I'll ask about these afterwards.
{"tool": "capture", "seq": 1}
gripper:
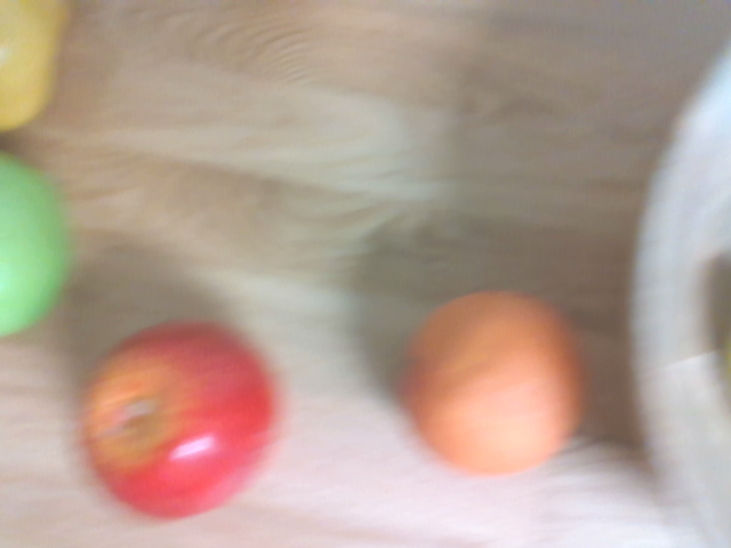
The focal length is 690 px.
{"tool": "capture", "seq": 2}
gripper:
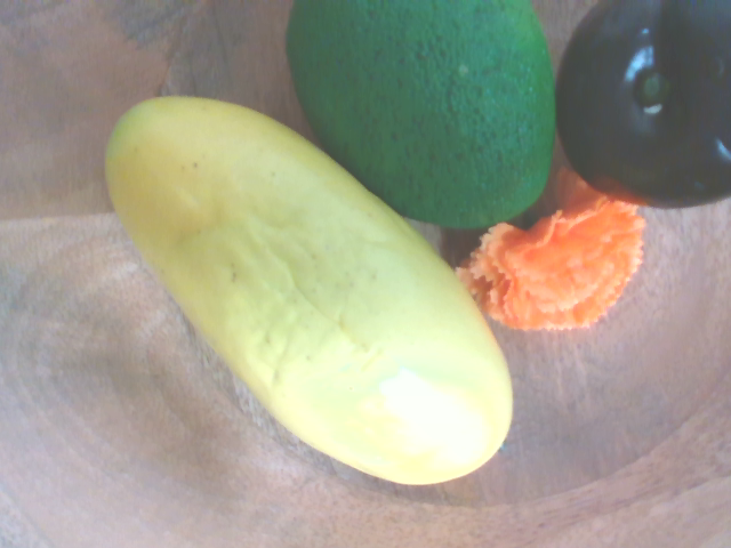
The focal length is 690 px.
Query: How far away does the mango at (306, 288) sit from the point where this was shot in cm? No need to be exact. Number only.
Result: 16
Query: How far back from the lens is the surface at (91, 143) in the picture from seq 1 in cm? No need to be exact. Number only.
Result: 35
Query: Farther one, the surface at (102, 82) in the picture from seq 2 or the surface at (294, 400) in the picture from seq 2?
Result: surface at (102, 82) in the picture from seq 2
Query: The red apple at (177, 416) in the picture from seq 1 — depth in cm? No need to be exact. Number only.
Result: 26
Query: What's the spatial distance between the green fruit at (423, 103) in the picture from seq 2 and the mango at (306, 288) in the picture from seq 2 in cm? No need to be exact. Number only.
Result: 6
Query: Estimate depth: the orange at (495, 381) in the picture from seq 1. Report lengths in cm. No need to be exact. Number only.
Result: 27
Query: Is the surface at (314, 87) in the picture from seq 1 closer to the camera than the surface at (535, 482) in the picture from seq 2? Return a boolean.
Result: false
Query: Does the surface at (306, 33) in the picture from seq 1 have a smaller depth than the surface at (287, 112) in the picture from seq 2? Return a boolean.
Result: false
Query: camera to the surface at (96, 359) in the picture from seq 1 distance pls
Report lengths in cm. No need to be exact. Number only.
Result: 33
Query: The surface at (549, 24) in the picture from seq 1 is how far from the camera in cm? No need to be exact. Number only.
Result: 37
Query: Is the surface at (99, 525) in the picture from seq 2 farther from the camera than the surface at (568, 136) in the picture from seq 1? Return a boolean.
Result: false
